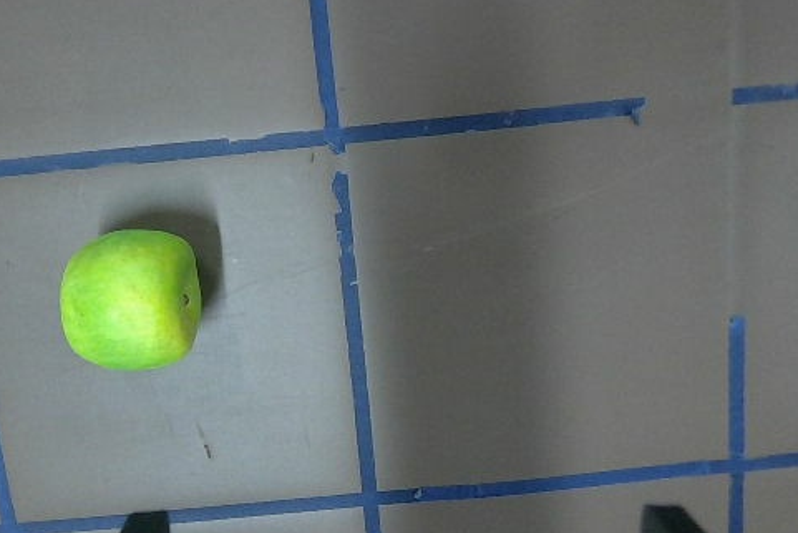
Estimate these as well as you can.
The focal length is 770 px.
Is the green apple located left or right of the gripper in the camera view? Left.
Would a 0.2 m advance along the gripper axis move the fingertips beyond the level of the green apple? No.
